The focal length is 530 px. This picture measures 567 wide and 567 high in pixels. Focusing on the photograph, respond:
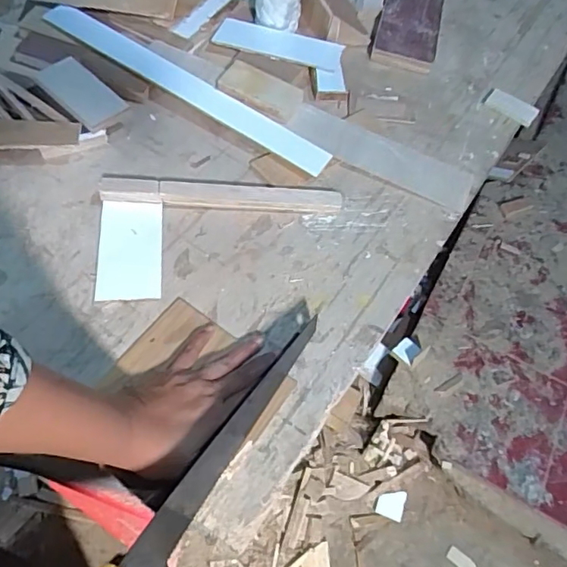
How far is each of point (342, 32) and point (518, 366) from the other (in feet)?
2.663

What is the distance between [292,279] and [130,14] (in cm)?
44.8

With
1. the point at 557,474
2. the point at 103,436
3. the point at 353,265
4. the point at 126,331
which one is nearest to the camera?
the point at 103,436

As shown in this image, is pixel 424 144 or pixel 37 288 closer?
pixel 37 288

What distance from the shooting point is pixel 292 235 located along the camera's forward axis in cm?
59.6

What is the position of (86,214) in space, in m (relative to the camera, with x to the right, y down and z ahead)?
(-0.216, -0.076, 0.579)

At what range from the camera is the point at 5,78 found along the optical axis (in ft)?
2.139

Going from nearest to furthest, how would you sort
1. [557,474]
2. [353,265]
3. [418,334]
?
[353,265] → [557,474] → [418,334]

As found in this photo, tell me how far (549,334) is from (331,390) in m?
0.910

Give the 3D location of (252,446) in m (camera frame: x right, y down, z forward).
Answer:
(-0.027, 0.146, 0.472)

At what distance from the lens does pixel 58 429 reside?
37.9 centimetres

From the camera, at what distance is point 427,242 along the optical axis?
61.1cm

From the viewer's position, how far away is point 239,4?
2.605ft

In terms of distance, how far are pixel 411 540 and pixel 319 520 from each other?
0.194 metres

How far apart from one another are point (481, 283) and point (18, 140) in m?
1.067

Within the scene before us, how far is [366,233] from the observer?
609mm

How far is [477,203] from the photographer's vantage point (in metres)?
1.427

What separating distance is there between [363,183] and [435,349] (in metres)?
0.643

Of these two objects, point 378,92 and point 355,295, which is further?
point 378,92

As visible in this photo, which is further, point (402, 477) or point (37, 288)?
point (402, 477)

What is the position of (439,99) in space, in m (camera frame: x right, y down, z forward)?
(0.217, -0.256, 0.735)

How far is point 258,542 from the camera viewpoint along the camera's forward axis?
1056 millimetres

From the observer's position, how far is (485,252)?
1.341 metres
